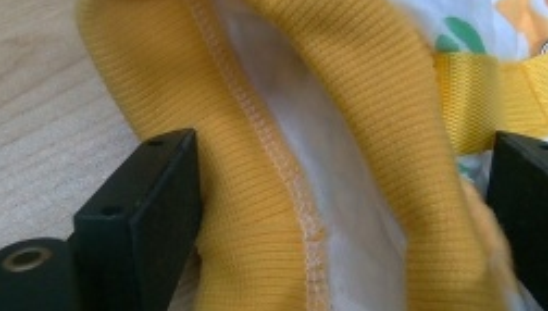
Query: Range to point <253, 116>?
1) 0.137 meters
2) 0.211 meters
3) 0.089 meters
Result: 3) 0.089 meters
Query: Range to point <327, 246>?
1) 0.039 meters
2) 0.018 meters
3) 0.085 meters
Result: 3) 0.085 meters
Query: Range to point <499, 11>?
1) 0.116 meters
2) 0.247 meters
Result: 1) 0.116 meters
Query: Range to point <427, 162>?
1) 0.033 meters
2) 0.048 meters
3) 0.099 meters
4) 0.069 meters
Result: 4) 0.069 meters
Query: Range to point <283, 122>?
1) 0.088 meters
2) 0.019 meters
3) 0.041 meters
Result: 1) 0.088 meters
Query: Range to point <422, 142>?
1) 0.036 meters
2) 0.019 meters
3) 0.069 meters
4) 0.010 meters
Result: 3) 0.069 meters
